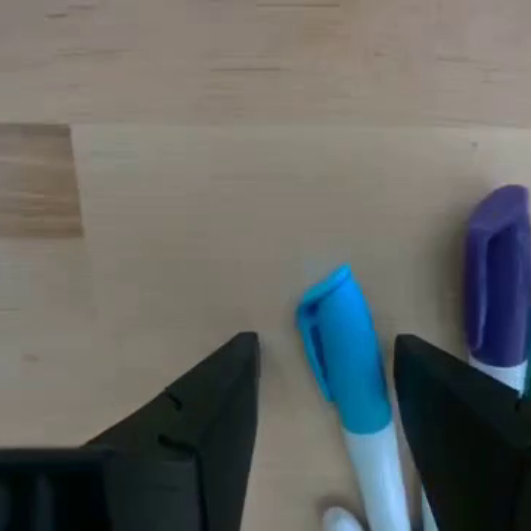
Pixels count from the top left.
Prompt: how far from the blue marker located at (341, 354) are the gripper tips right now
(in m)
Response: 0.010

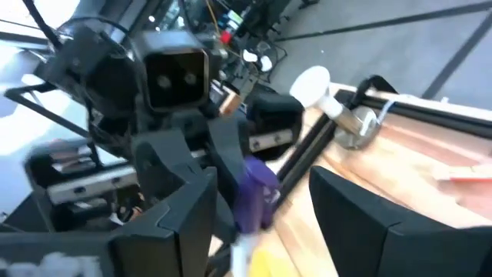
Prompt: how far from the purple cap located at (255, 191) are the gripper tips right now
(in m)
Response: 0.010

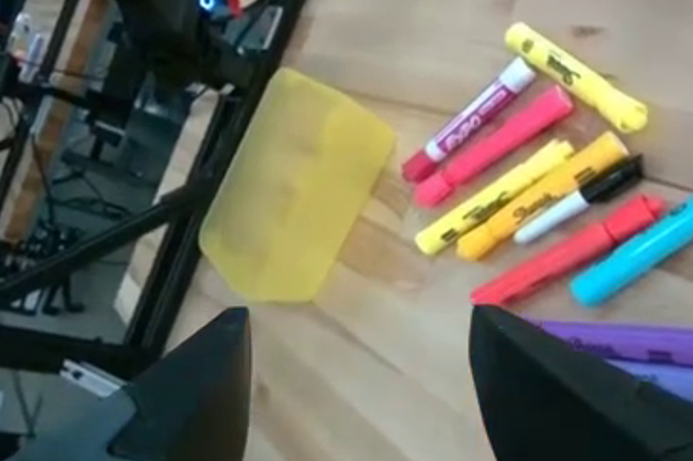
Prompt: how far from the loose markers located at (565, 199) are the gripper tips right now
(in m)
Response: 0.292

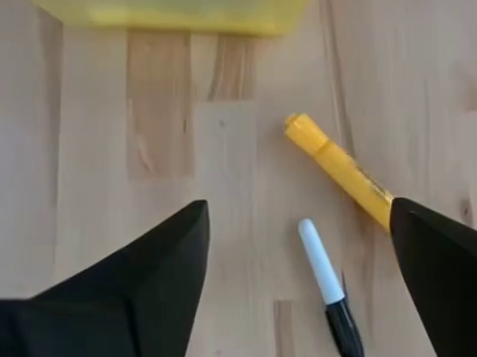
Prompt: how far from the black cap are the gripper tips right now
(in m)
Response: 0.135

